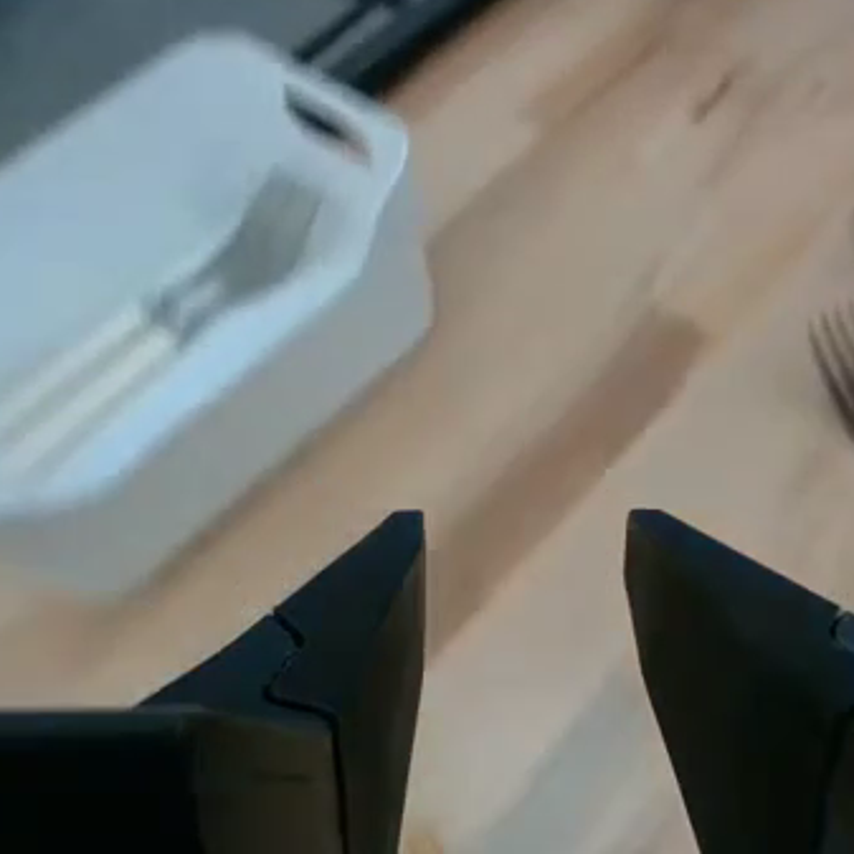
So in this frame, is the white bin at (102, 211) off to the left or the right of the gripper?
left

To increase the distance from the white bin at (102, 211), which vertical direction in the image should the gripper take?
down

